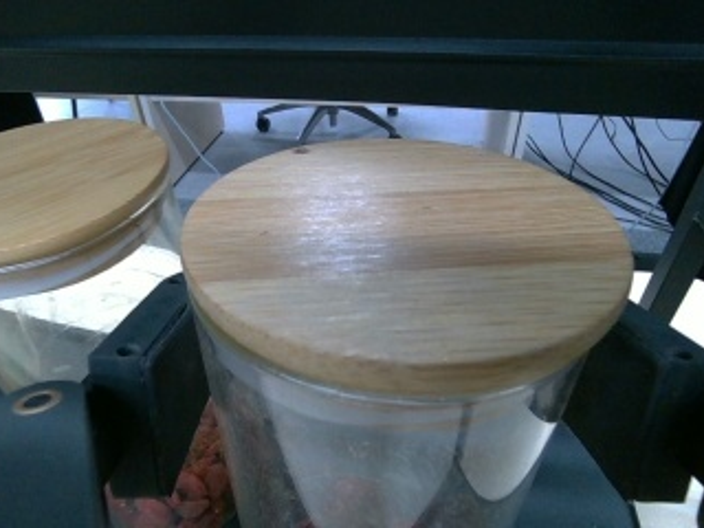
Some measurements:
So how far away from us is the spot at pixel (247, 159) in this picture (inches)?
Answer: 74.1 in
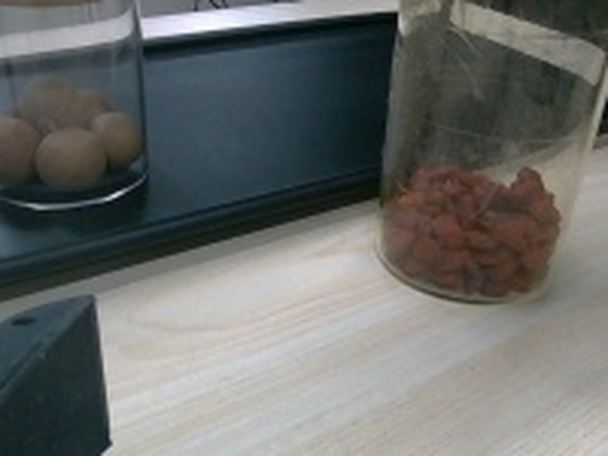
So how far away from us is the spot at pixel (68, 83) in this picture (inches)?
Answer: 8.7 in
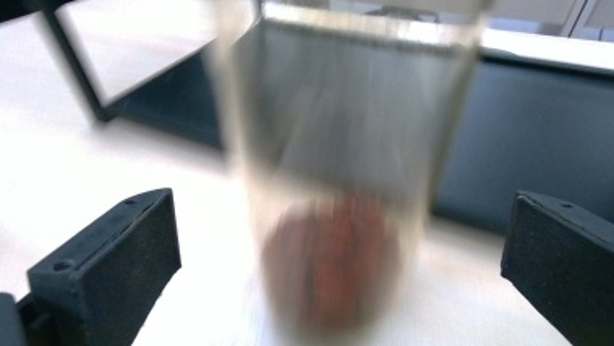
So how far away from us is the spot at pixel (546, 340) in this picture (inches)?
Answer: 5.2 in
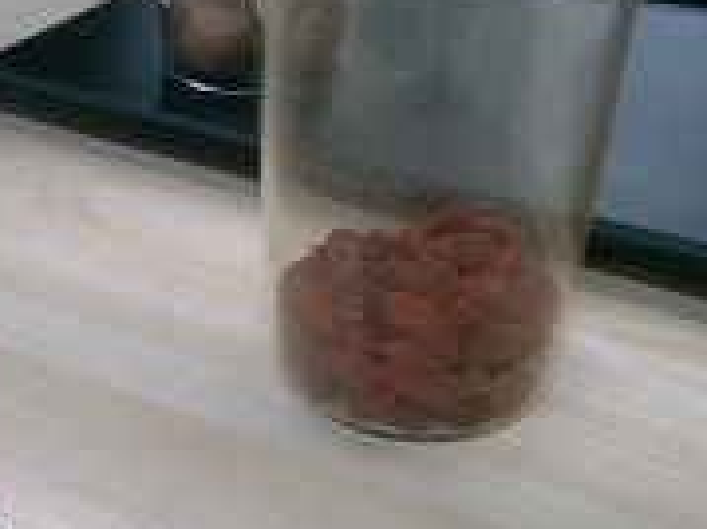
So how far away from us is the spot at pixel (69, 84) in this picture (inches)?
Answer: 11.7 in
